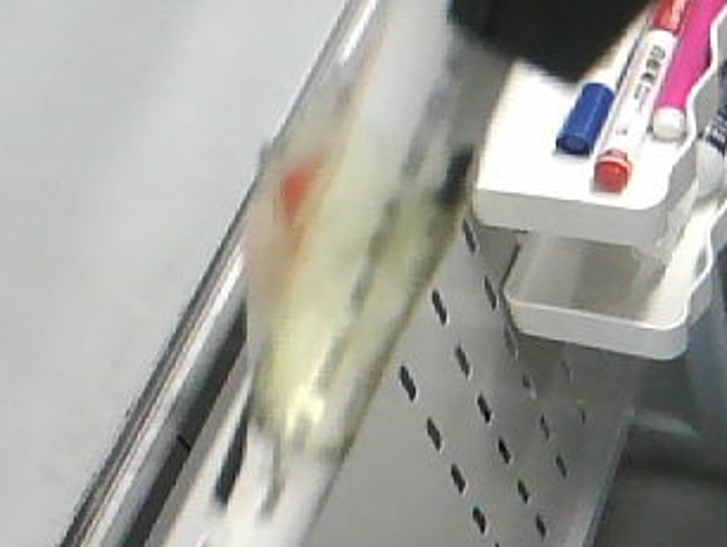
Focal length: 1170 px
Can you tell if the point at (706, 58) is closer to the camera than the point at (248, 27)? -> no
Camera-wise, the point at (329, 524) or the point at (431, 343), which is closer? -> The point at (329, 524) is in front.
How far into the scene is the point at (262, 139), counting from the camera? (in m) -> Approximately 0.359 meters.
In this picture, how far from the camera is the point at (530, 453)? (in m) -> The camera is 0.644 meters from the point at (530, 453).
